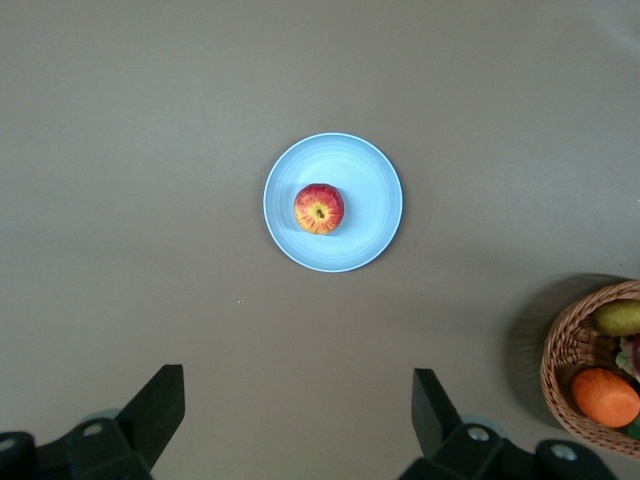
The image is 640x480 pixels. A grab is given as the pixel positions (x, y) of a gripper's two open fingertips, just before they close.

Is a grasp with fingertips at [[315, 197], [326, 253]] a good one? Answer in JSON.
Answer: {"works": false, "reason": "finger_hits_object"}

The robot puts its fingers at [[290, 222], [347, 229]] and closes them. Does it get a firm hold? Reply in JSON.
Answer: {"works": true}

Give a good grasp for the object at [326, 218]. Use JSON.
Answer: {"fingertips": [[306, 179], [333, 237]]}

